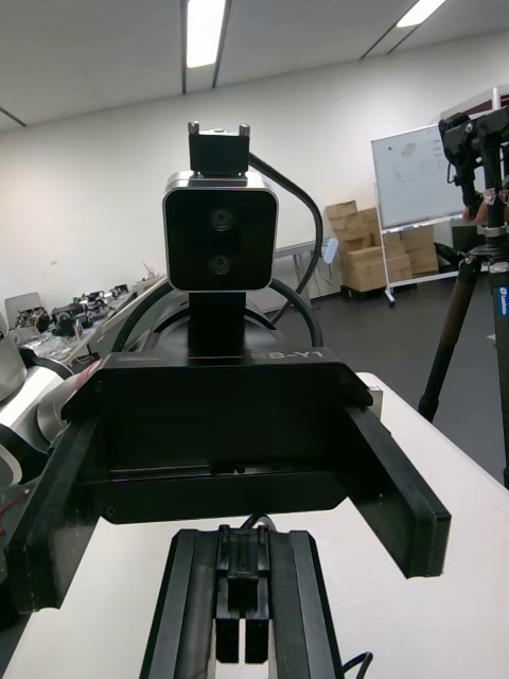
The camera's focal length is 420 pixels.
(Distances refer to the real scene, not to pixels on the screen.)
<question>How long would a straight line from the spot at pixel [302, 497] to the spot at pixel [305, 161] be?</question>
<answer>roughly 4.76m</answer>
<question>How long would a straight line from the spot at pixel [155, 424] to the spot at pixel [238, 51] be?</question>
<answer>roughly 4.43m</answer>
<question>How long would a straight line from the spot at pixel [94, 17] to the spot at pixel [282, 28] be?</question>
<answer>roughly 1.54m</answer>
<question>Tell me how far into the scene the spot at pixel [305, 161] sits, measured from the camera.</question>
<answer>It's roughly 4.46m from the lens.</answer>
<question>The spot at pixel [94, 17] is how far from the camera?</question>
<answer>Maybe 2.85m.</answer>
